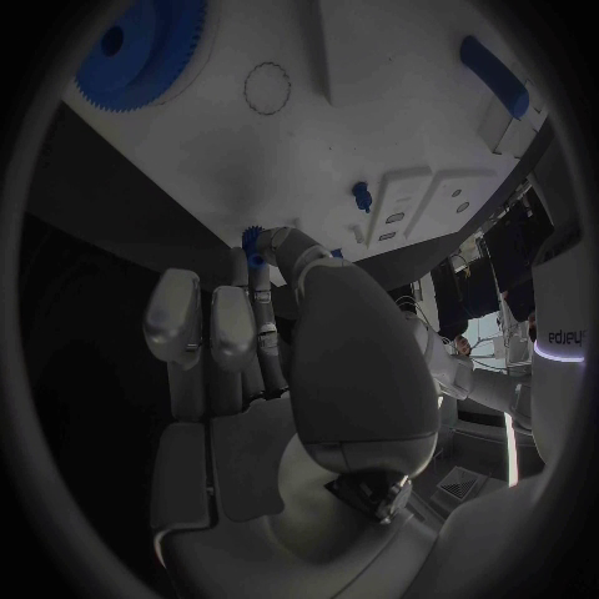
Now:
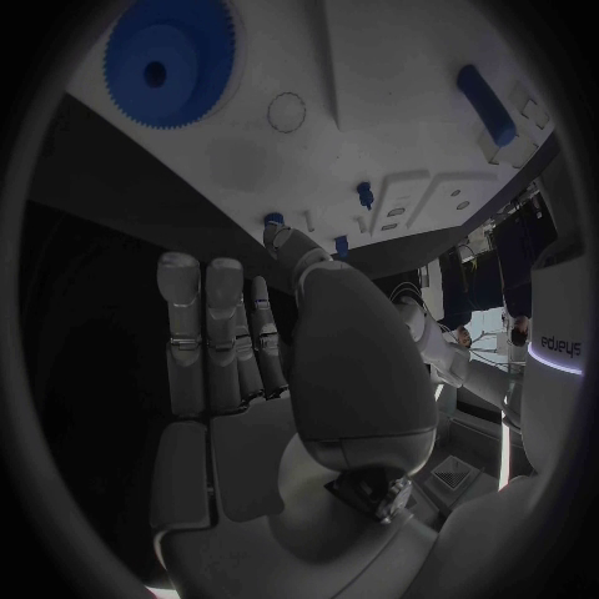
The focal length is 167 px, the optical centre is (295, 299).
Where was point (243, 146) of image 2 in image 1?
[218, 135]
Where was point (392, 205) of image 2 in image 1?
[391, 209]
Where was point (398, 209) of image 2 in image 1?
[397, 213]
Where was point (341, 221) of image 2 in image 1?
[335, 231]
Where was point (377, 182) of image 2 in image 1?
[375, 181]
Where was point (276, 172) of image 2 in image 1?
[259, 169]
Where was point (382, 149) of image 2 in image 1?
[380, 139]
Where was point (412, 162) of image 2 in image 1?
[412, 157]
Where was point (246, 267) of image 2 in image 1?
hidden
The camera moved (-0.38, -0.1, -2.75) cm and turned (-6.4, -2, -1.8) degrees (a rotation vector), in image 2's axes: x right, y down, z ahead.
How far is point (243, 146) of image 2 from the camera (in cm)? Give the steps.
In image 1: (218, 135)
Lens distortion: too large to triangulate
Estimated depth ≈ 9.1 cm
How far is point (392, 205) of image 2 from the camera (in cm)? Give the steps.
In image 1: (391, 209)
Lens distortion: too large to triangulate
Estimated depth ≈ 16.7 cm
